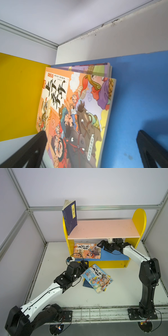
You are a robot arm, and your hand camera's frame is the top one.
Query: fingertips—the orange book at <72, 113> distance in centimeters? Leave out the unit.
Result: 6.5
